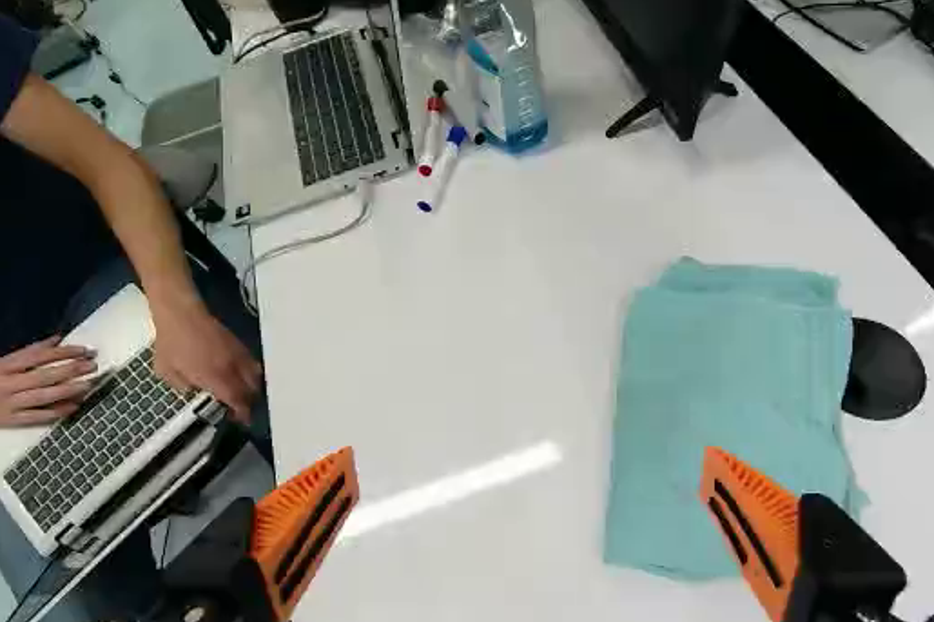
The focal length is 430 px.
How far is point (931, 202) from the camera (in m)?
0.41
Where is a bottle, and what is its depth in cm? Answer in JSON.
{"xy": [497, 4], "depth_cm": 38.2}
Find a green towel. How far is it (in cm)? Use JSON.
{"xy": [735, 352], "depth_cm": 35.1}
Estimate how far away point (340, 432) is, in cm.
38.4
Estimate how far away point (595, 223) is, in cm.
44.3
